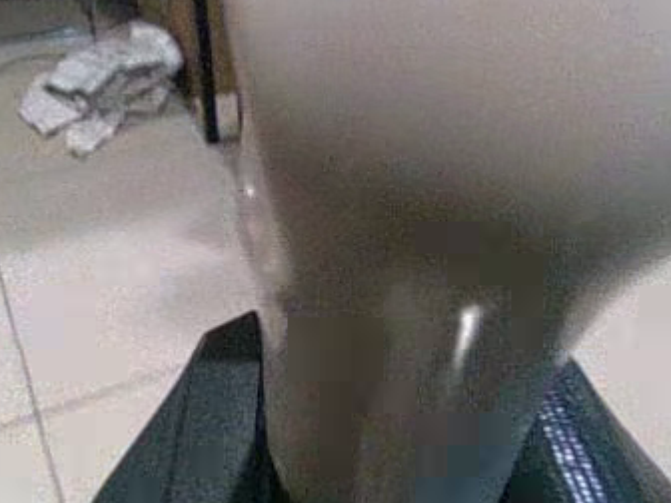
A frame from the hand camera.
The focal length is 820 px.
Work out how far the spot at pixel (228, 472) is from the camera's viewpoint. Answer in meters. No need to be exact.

The camera is 0.06m from the spot at pixel (228, 472).

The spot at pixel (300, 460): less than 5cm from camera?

no

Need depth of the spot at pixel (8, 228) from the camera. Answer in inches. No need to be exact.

Close to 45in.

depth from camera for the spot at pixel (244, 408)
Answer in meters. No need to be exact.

Close to 0.07m.

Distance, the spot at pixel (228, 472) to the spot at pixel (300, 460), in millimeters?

Roughly 6mm in a straight line.

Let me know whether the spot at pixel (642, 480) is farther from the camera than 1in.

yes

